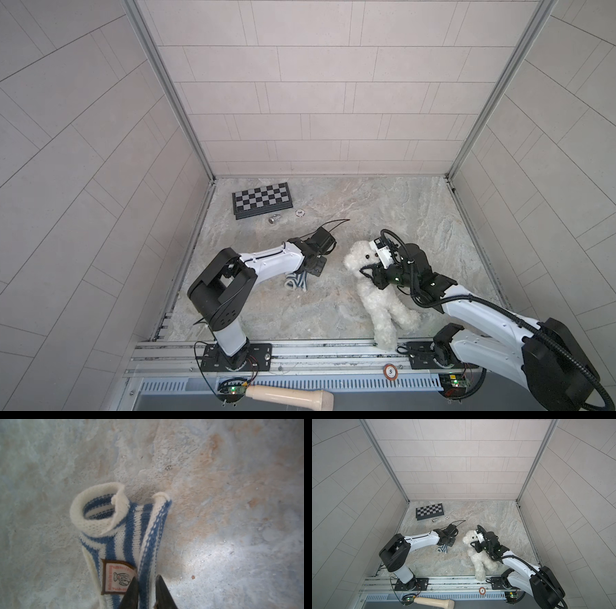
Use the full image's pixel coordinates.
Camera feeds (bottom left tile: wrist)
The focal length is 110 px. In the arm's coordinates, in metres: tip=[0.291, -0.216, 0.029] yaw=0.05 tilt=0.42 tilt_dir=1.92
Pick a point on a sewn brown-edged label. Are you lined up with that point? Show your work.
Sewn brown-edged label: at (117, 577)
Going straight down, the gripper lands at: (145, 581)
Error right in the picture: about -0.025 m
Error up in the picture: about 0.002 m
Picture right, in the arm's axes = (cos(yaw), sin(yaw)) = (cos(0.05), sin(0.05)) = (0.999, 0.050)
Picture up, in the arm's axes = (-sin(yaw), cos(yaw)) = (-0.050, 0.999)
Move = error right * picture right + error up * picture up = -0.025 * (0.999, 0.050) + 0.002 * (-0.050, 0.999) = (-0.025, 0.001) m
New position = tip + move = (0.291, -0.216) + (-0.025, 0.001) = (0.266, -0.215) m
Distance to move = sqrt((-0.025)^2 + 0.001^2) = 0.025 m
Lined up (within 0.02 m)? 0.025 >= 0.02, so no
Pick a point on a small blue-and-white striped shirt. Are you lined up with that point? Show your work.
Small blue-and-white striped shirt: at (118, 534)
Going straight down, the gripper lands at: (145, 581)
Error right in the picture: about -0.023 m
Error up in the picture: about 0.039 m
Picture right, in the arm's axes = (cos(yaw), sin(yaw)) = (cos(0.05), sin(0.05)) = (0.999, 0.050)
Picture up, in the arm's axes = (-sin(yaw), cos(yaw)) = (-0.050, 0.999)
Move = error right * picture right + error up * picture up = -0.023 * (0.999, 0.050) + 0.039 * (-0.050, 0.999) = (-0.025, 0.038) m
New position = tip + move = (0.291, -0.216) + (-0.025, 0.038) = (0.266, -0.178) m
Distance to move = sqrt((-0.025)^2 + 0.038^2) = 0.045 m
Lined up (within 0.02 m)? 0.045 >= 0.02, so no
